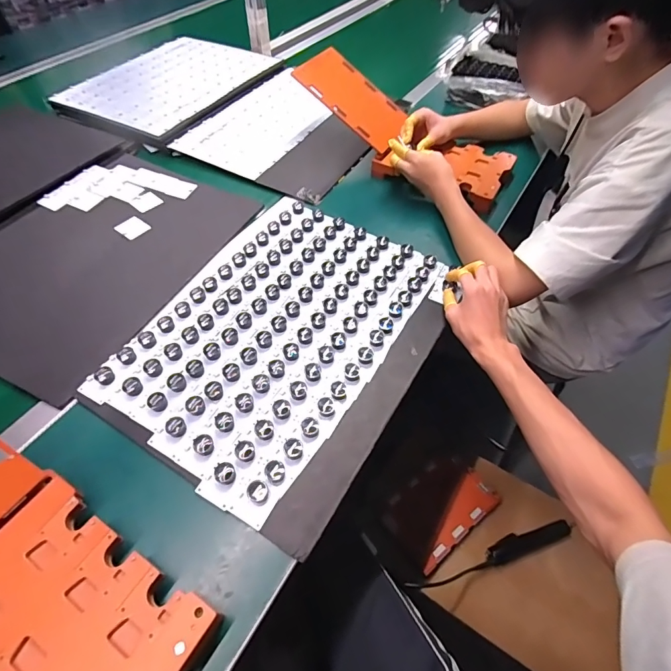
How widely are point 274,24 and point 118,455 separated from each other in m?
2.026

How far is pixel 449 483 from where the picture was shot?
0.963 metres

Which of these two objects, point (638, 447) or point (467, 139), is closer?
point (467, 139)

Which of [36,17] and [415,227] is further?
[36,17]

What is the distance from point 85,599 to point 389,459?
0.685 meters

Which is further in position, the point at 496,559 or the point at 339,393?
the point at 496,559

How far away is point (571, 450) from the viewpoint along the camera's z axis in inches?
17.59

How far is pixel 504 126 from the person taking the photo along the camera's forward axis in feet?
2.883

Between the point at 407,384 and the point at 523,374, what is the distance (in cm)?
14.6

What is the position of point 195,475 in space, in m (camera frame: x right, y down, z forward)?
(-0.162, 0.161, 0.478)

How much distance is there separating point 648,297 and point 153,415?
2.588 feet

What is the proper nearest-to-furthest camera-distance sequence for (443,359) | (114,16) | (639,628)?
1. (639,628)
2. (443,359)
3. (114,16)

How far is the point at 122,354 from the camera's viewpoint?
0.557 metres

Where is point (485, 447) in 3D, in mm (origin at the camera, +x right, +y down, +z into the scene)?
(383, 285, 1056)

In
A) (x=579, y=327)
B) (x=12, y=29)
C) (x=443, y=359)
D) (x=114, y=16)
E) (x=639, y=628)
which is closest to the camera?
(x=639, y=628)

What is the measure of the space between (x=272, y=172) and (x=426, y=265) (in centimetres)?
38.2

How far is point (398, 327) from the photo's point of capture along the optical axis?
606 millimetres

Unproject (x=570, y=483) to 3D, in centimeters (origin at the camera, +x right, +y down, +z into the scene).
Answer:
(25.0, 15.7, 44.1)

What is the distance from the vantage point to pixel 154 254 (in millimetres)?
705

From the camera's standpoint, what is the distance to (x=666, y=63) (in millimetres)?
532

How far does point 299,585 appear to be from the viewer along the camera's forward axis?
2.492 ft

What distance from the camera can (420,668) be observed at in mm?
531

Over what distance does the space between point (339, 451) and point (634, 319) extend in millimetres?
591
